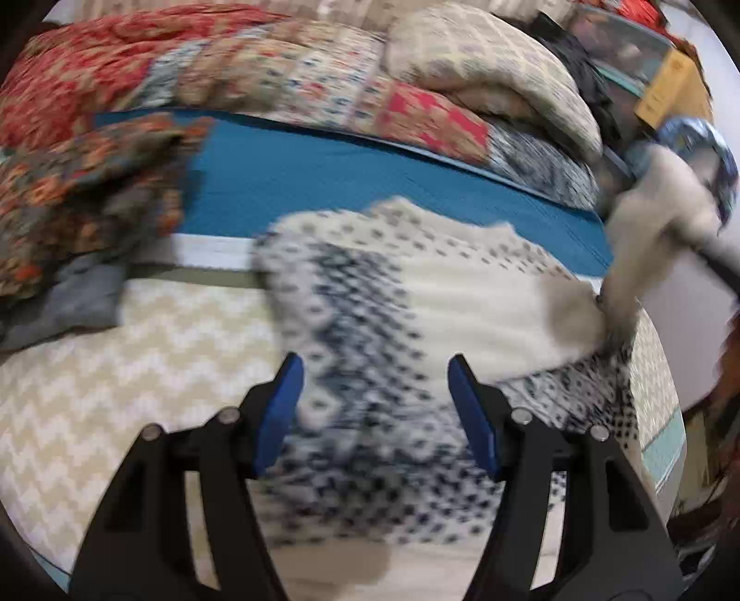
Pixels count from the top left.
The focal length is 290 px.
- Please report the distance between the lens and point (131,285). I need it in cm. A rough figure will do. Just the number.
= 17
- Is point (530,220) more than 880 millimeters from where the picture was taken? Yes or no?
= no
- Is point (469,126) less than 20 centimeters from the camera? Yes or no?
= no
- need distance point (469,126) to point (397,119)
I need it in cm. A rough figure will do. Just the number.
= 15
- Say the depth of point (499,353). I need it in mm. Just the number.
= 239
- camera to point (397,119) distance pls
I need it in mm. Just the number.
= 395
